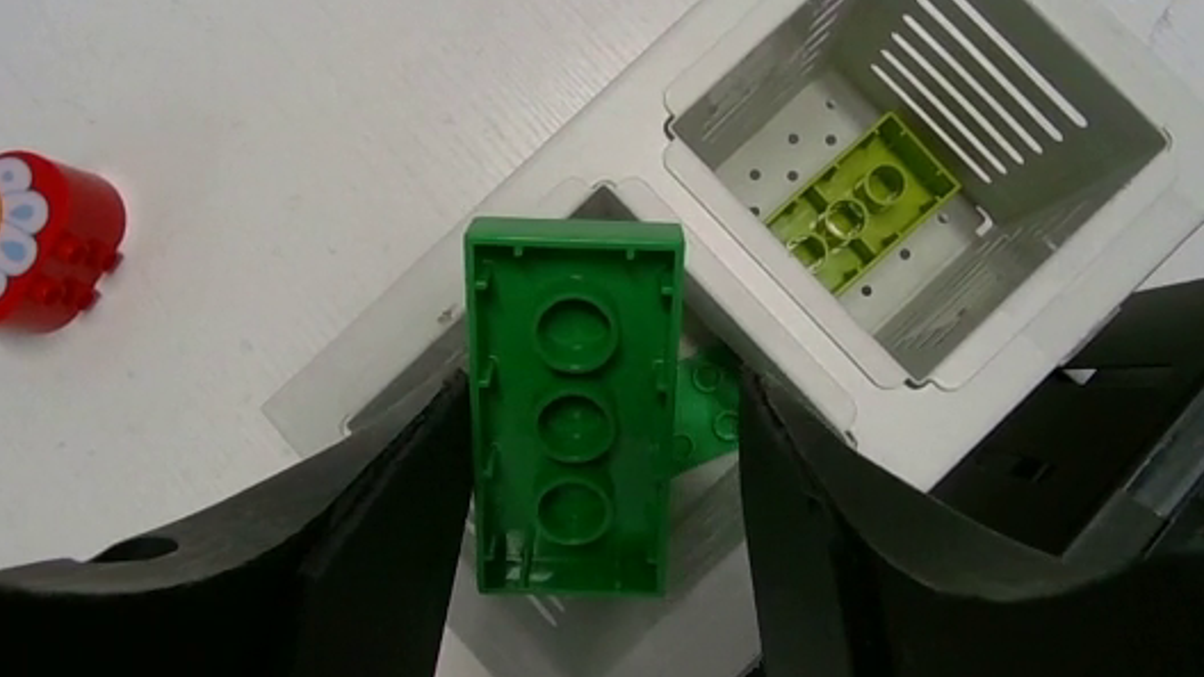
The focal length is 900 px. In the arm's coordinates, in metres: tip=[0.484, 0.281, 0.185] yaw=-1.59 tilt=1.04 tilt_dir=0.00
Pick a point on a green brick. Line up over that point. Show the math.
Green brick: pixel (575, 302)
Where the gripper would land: (605, 390)
Gap right in the image ≈ -0.003 m
Gap up in the image ≈ 0.013 m
Image right, in the arm's axes = (cos(yaw), sin(yaw)) = (cos(-1.59), sin(-1.59)) = (-0.019, -1.000)
Image up, in the arm's axes = (-sin(yaw), cos(yaw)) = (1.000, -0.019)
Move = gap right × image right + gap up × image up = -0.003 × (-0.019, -1.000) + 0.013 × (1.000, -0.019) = (0.013, 0.003) m
New position = tip + move = (0.484, 0.281) + (0.013, 0.003) = (0.497, 0.284) m
Length of the move = √(0.013² + 0.003²) = 0.013 m
Lined up to begin with (within 0.02 m)? 0.013 < 0.02, so yes
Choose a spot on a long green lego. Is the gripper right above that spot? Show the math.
Long green lego: pixel (883, 185)
Where the gripper would land: (605, 390)
Gap right in the image ≈ 0.077 m
Gap up in the image ≈ 0.069 m
Image right, in the arm's axes = (cos(yaw), sin(yaw)) = (cos(-1.59), sin(-1.59)) = (-0.019, -1.000)
Image up, in the arm's axes = (-sin(yaw), cos(yaw)) = (1.000, -0.019)
Move = gap right × image right + gap up × image up = 0.077 × (-0.019, -1.000) + 0.069 × (1.000, -0.019) = (0.068, -0.078) m
New position = tip + move = (0.484, 0.281) + (0.068, -0.078) = (0.552, 0.203) m
Length of the move = √(0.068² + (-0.078)²) = 0.103 m
Lined up (within 0.02 m)? 0.103 ≥ 0.02, so no
